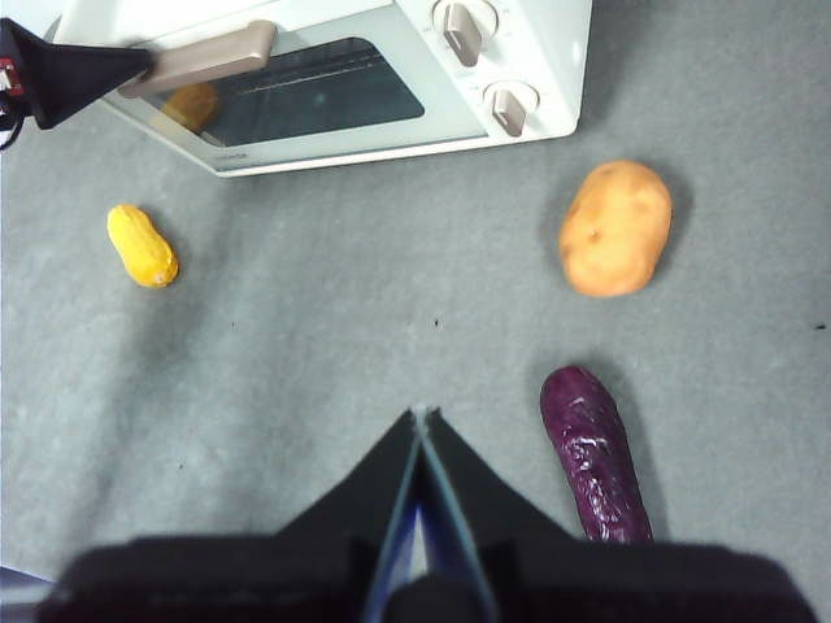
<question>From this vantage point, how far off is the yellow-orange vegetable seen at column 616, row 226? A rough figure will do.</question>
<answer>Close to 0.36 m.</answer>
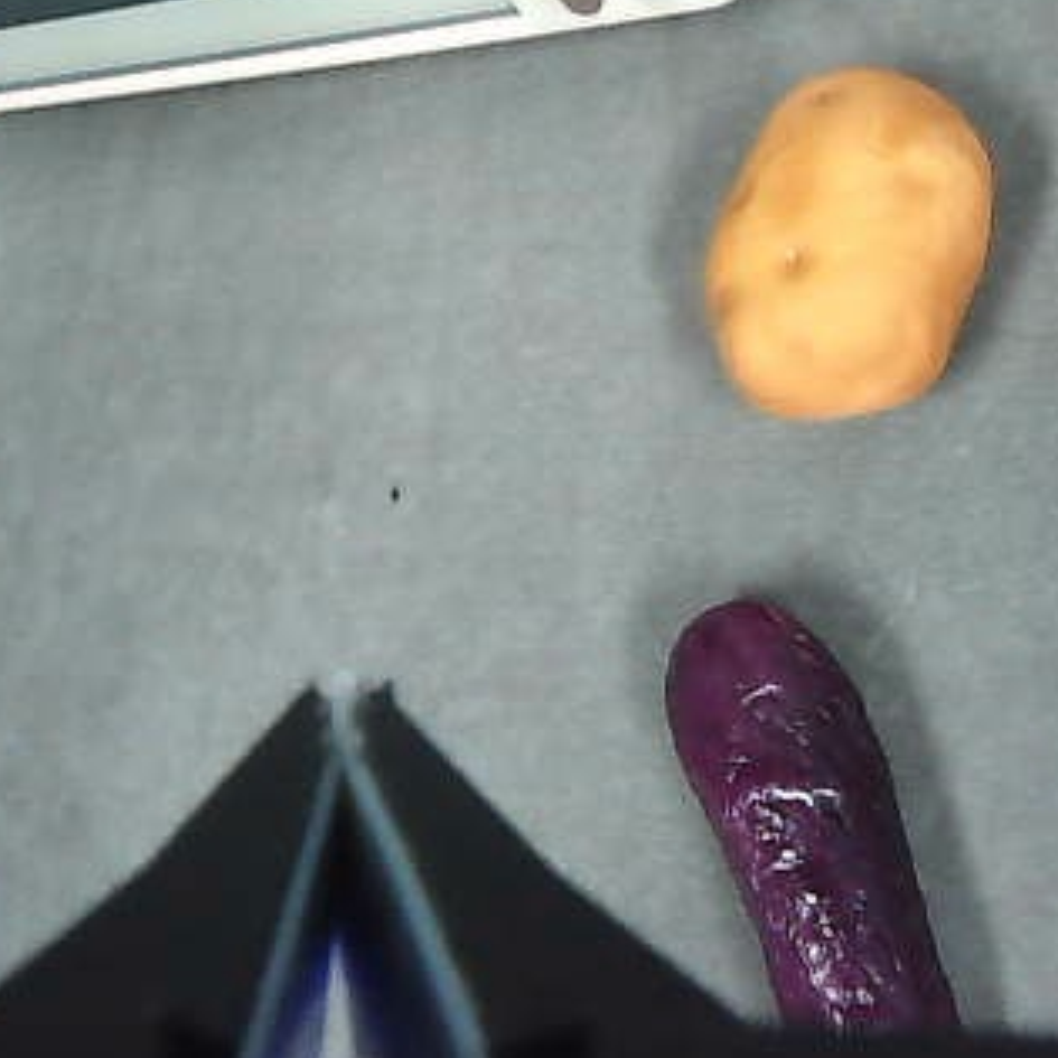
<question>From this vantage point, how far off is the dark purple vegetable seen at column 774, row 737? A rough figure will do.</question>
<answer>Close to 0.34 m.</answer>
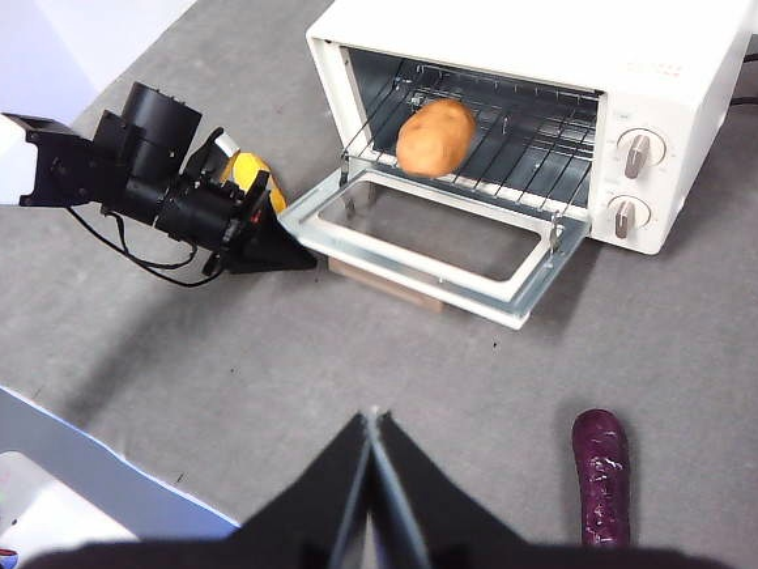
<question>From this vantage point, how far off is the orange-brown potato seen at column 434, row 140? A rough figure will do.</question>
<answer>Close to 0.56 m.</answer>
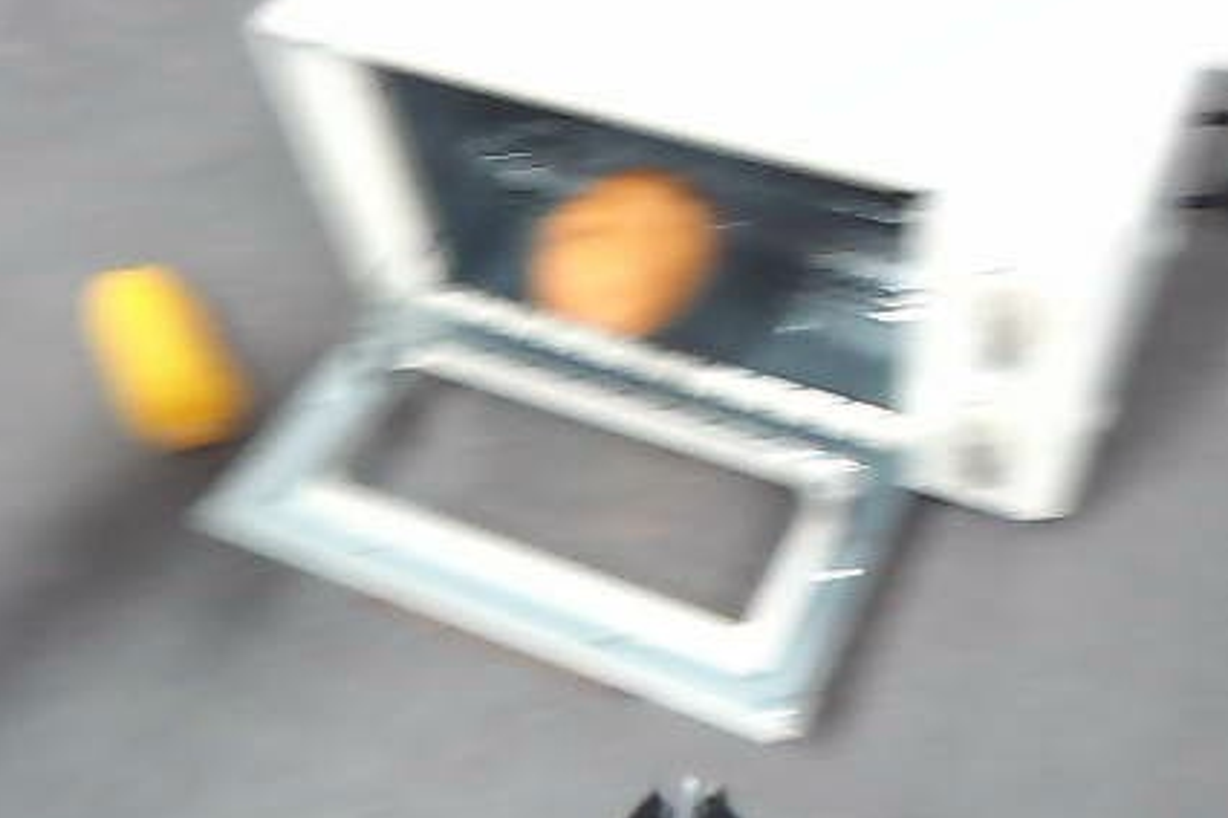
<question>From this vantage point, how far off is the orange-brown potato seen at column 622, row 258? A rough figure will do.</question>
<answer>Close to 0.56 m.</answer>
